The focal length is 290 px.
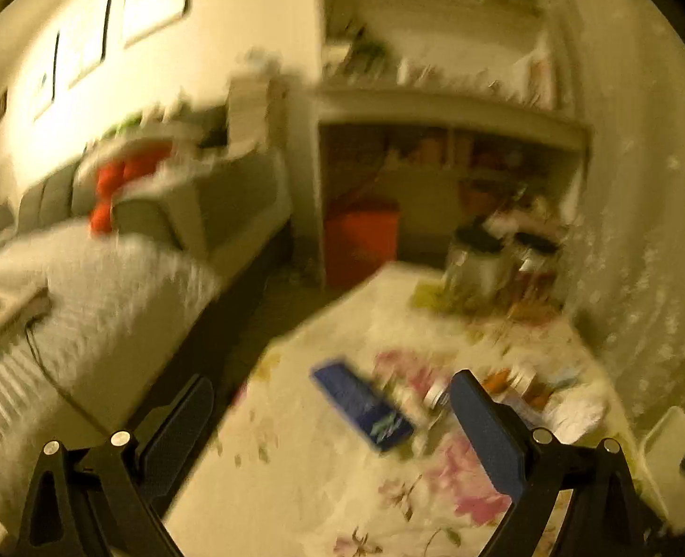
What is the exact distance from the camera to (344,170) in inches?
49.19

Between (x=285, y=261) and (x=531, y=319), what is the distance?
1002 mm

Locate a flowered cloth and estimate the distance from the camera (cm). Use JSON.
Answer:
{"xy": [289, 478], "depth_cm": 26.3}

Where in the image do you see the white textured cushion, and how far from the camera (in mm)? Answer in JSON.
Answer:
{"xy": [101, 304], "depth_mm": 333}

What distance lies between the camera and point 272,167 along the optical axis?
1.020m

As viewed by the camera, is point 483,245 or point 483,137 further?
point 483,137

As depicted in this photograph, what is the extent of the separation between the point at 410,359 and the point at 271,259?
2.577ft

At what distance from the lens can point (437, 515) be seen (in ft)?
0.703

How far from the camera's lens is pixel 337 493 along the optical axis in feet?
0.809

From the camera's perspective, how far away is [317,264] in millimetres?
1184

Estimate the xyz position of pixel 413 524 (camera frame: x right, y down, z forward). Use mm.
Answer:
(76, 246, 209)

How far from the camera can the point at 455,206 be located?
1277 mm

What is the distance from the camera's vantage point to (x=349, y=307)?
570mm

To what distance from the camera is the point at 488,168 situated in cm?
105.3

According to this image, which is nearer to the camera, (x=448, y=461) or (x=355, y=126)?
(x=448, y=461)

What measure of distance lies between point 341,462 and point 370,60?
125.7cm

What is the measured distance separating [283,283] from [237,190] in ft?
1.495

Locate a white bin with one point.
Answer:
(667, 454)

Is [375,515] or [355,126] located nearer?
[375,515]

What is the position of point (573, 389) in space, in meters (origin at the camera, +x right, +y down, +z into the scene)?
(0.327, 0.147, 0.289)

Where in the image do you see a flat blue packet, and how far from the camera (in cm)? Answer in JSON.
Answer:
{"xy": [363, 405], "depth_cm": 31.4}
